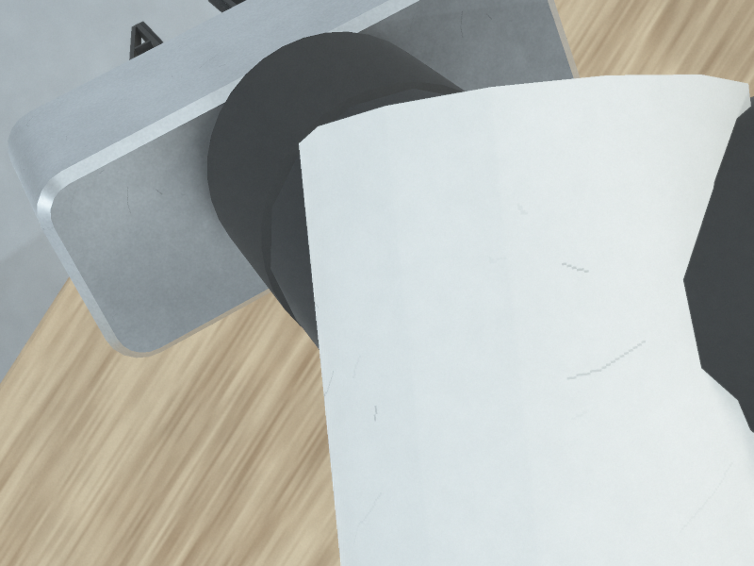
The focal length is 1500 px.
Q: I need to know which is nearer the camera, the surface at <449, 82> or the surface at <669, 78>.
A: The surface at <669, 78>.
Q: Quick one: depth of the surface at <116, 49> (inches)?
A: 57.0 inches.
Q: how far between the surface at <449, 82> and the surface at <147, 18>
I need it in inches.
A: 45.8 inches.
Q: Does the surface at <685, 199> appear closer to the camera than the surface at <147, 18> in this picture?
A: Yes.
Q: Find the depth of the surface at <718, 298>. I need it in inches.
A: 9.2 inches.
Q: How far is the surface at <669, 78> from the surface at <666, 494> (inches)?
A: 2.5 inches.
